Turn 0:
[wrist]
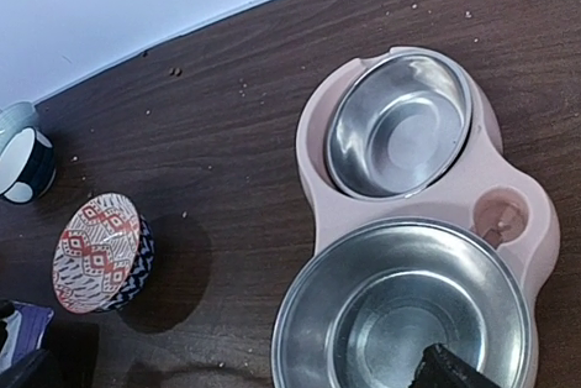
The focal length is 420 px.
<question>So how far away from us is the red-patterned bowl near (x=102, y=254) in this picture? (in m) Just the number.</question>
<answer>0.373</answer>
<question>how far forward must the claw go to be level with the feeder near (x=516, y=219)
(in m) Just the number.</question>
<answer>0.103</answer>
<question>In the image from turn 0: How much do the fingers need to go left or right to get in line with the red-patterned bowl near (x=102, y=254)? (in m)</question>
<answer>0.124 to the left</answer>
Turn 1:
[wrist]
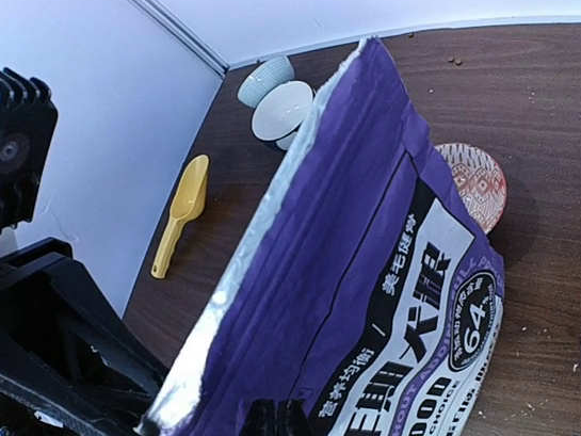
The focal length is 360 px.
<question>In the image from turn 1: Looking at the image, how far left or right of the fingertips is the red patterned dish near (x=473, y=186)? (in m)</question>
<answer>0.217 to the right</answer>
